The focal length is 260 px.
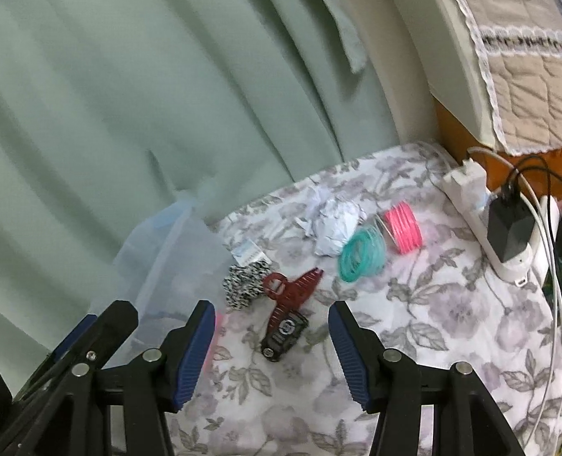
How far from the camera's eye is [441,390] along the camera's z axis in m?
0.053

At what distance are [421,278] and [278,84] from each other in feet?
1.189

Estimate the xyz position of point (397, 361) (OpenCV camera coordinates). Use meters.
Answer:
(0.036, 0.040, 0.065)

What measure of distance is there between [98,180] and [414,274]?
2.070ft

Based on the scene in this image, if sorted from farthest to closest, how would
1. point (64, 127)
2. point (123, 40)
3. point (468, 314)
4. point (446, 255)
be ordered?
1. point (64, 127)
2. point (123, 40)
3. point (446, 255)
4. point (468, 314)

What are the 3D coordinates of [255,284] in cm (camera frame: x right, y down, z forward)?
(-3.9, 8.7, 39.0)

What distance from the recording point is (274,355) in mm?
298

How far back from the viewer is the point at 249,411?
262 millimetres

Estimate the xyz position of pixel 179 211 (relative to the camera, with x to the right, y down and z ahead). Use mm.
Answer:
(-182, -30, 435)

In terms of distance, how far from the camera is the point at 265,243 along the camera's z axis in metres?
0.490

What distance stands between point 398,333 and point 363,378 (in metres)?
0.225

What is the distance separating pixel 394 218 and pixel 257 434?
31.3cm

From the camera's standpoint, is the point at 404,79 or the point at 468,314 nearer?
the point at 468,314

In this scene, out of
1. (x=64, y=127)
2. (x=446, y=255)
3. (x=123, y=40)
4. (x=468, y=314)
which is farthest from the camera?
(x=64, y=127)

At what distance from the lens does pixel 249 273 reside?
1.346 feet

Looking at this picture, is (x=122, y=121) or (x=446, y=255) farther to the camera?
(x=122, y=121)

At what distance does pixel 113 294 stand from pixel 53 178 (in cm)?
31.1

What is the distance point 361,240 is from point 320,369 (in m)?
0.165

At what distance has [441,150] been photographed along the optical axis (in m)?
0.399

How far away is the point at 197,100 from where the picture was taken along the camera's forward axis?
1.394ft

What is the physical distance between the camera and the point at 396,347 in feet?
0.777

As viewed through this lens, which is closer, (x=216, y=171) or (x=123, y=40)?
(x=123, y=40)

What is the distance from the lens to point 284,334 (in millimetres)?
297
